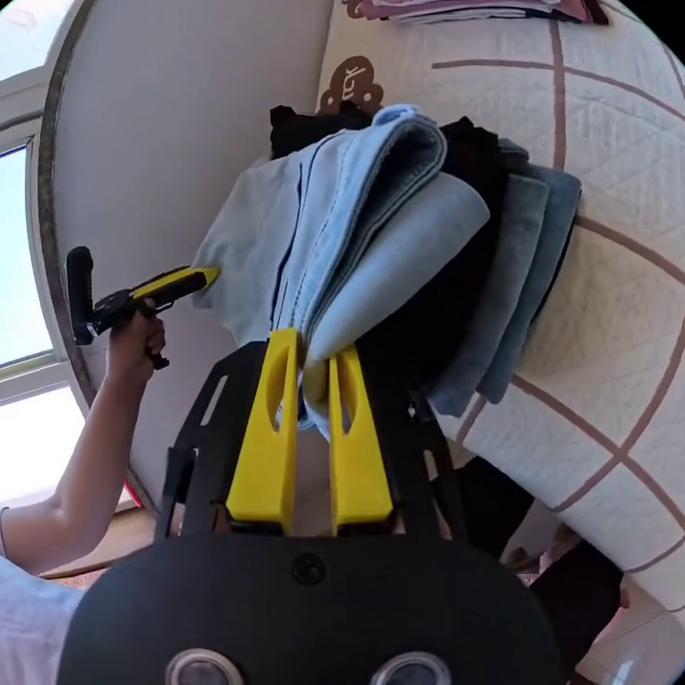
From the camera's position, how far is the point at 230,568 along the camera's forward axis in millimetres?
38

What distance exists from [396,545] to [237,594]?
0.034m

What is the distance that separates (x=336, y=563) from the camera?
0.137 ft

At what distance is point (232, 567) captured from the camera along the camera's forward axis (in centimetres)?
3.8

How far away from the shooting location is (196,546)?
0.132 feet

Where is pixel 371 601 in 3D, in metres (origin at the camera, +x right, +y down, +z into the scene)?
(0.007, 0.048, 0.036)

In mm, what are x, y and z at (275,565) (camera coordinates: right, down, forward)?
(-12, 44, 40)

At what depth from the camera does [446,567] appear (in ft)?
0.136

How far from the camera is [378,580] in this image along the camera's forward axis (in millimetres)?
39

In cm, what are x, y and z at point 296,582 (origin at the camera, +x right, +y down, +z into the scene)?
(-0.8, 4.5, 3.8)

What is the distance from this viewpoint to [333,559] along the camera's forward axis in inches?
1.67

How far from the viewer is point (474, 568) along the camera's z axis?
41mm

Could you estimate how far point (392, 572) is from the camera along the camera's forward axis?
4.1cm
